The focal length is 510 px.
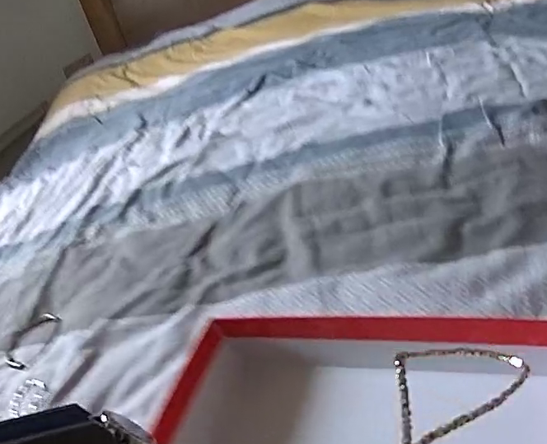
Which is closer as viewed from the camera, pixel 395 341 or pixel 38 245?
pixel 395 341

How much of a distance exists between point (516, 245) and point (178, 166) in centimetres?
49.3

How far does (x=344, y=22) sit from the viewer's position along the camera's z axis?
118.7cm

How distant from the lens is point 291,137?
62.2 centimetres

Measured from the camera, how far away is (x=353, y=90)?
2.304 feet

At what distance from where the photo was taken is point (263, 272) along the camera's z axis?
1.253 ft

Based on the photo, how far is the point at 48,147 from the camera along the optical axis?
1352 mm

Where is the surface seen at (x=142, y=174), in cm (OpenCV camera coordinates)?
(-19.3, -7.5, 72.4)

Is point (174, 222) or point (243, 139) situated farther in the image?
point (243, 139)

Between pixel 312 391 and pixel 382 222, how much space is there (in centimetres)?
16.0

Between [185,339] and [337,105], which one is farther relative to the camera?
[337,105]

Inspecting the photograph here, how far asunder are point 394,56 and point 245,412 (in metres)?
0.673

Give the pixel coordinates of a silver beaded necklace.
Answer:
(451, 420)

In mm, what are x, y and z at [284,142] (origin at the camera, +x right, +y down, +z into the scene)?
(11, -96, 613)

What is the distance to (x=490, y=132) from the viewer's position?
1.455 ft

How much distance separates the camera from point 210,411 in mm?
263

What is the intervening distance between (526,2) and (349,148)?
76.9cm

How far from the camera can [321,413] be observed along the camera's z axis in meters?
0.241
